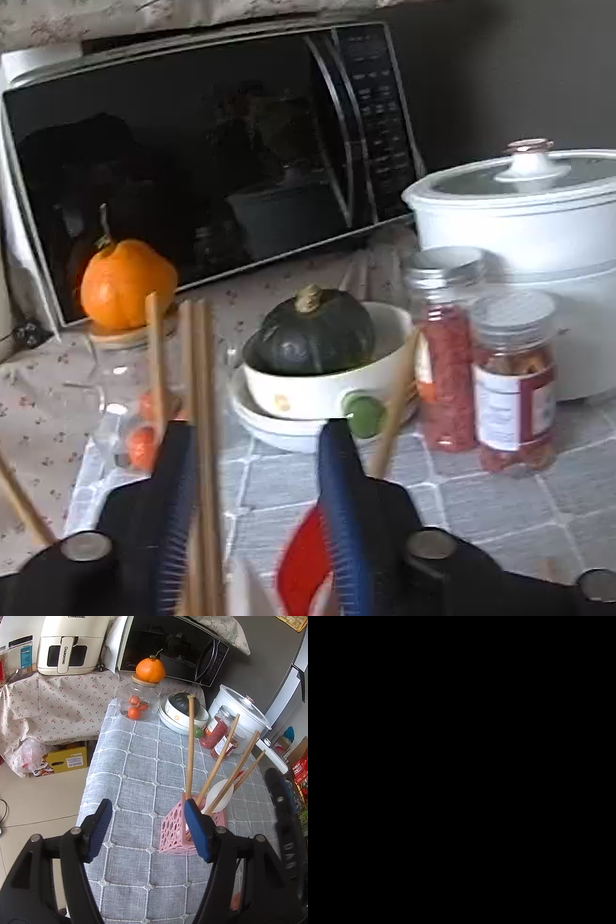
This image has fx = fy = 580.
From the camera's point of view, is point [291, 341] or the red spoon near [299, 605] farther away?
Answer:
Point [291, 341]
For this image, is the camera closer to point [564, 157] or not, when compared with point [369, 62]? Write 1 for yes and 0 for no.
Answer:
1
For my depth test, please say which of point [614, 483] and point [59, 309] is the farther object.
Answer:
Point [59, 309]
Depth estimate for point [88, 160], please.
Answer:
Around 20.2 in
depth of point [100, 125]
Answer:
Around 20.1 in
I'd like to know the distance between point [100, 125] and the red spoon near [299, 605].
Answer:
Around 19.1 in
